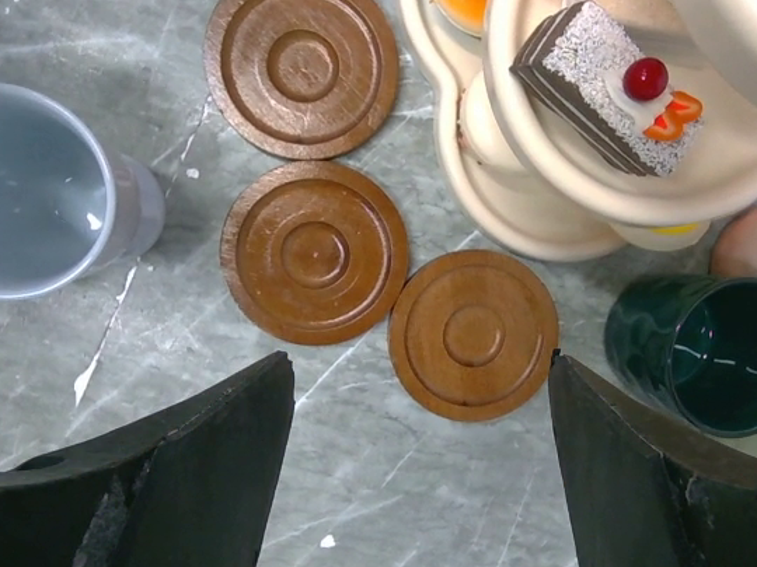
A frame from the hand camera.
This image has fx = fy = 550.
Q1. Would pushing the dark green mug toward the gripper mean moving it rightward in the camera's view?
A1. No

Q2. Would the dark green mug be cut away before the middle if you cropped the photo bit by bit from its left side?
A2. No

